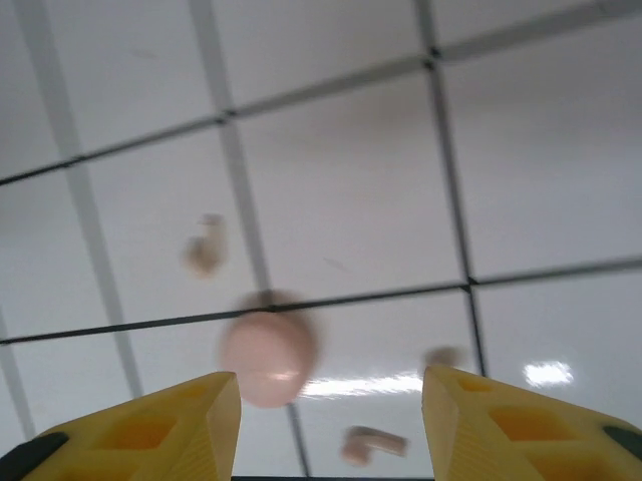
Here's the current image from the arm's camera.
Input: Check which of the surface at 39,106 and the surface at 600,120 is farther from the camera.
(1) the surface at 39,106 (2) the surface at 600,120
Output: 1
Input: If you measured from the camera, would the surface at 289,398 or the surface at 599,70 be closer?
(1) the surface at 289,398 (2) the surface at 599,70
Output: 2
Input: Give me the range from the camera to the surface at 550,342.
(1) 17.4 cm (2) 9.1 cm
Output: 1
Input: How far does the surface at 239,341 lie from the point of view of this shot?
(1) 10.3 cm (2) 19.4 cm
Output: 2
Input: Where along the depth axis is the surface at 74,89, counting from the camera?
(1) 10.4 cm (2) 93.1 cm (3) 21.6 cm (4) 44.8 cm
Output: 3
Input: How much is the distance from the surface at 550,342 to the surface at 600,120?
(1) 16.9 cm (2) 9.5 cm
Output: 2
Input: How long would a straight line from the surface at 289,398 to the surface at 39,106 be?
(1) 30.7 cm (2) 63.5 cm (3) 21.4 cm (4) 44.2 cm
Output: 3
